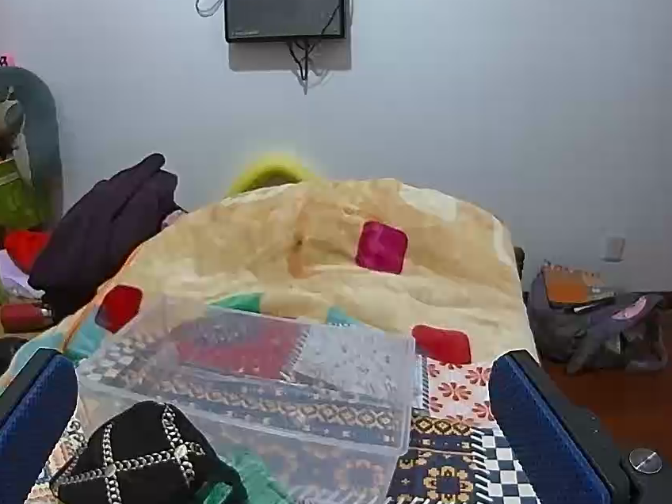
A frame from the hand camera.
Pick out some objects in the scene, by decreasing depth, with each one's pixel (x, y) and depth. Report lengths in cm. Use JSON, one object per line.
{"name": "gray backpack", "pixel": [624, 333], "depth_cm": 119.3}
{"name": "dark purple jacket", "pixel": [96, 236], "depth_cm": 97.8}
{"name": "yellow blanket", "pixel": [294, 246], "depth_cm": 86.7}

